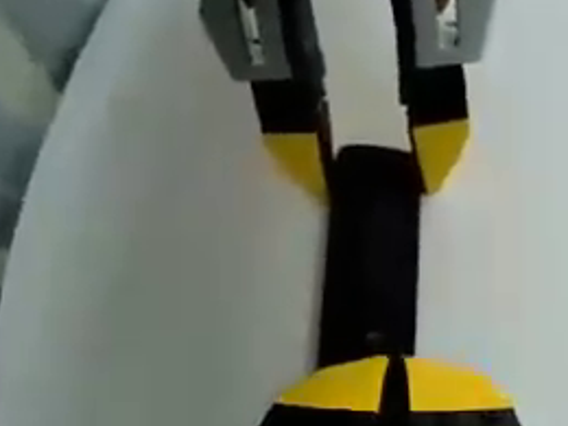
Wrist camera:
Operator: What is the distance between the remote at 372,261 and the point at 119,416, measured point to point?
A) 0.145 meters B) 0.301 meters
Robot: A
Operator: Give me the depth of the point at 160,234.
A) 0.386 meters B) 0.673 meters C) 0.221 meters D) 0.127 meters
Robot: C
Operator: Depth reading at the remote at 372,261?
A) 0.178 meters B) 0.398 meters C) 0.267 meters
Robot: A
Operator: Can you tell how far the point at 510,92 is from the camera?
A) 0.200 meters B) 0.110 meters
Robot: A
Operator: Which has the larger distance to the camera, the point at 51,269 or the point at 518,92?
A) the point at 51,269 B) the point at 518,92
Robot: A
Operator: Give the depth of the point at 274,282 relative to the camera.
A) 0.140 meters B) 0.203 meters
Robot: B
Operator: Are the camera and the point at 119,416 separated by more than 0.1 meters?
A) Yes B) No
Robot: A
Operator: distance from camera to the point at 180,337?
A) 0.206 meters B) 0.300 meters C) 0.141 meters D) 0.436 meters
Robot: A
